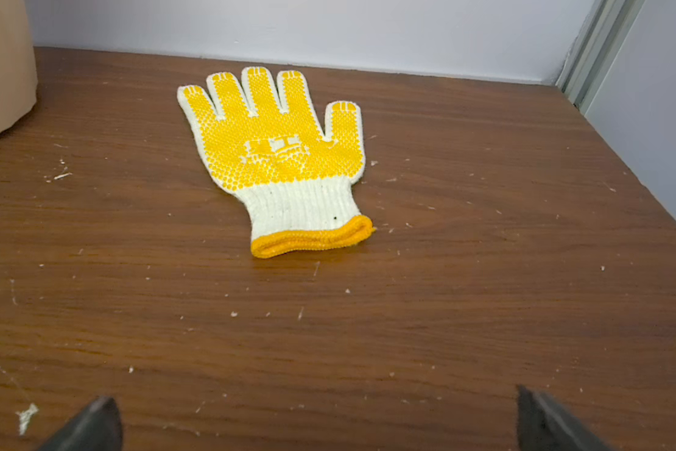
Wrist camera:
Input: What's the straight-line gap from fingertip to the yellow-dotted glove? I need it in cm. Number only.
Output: 21.1
